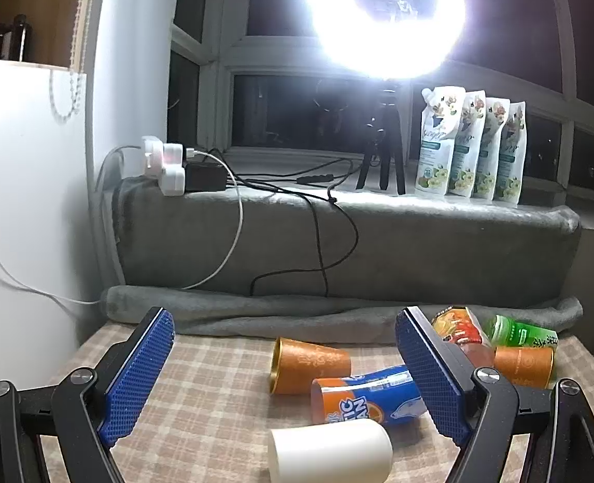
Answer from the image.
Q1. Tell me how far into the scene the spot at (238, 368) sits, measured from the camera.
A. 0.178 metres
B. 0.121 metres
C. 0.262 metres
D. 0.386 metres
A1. D

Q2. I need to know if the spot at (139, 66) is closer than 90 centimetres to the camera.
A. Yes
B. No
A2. A

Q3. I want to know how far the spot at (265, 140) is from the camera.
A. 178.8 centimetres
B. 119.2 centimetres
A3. B

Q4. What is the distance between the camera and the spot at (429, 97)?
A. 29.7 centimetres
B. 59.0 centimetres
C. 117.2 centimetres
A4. B

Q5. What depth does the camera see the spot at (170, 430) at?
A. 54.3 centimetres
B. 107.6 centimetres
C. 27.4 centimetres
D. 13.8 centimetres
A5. C

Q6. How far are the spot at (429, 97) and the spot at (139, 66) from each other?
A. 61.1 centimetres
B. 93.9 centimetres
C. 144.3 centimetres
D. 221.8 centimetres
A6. A

